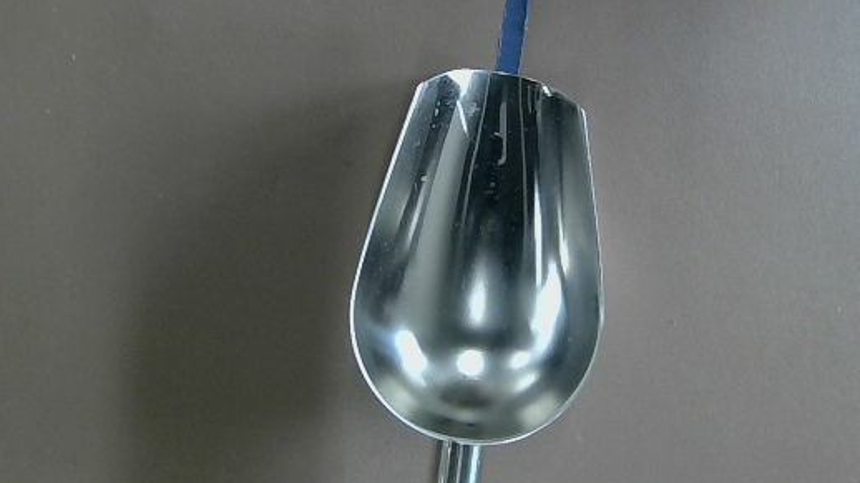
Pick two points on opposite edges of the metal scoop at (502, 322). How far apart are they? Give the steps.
Real size ~ 9.9 cm
Endpoints: (354, 285), (595, 346)
Size in pixels = sqrt((595 - 354)**2 + (346 - 285)**2) = 249 px
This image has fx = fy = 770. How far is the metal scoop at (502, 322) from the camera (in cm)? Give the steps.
Depth = focal length * real size / size in pixels = 770 * 9.9 / 249 = 30.6 cm
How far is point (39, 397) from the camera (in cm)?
33.3
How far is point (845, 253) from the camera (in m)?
0.337
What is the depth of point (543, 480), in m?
0.337
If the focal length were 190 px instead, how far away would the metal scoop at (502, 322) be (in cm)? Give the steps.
Depth = focal length * real size / size in pixels = 190 * 9.9 / 249 = 7.6 cm
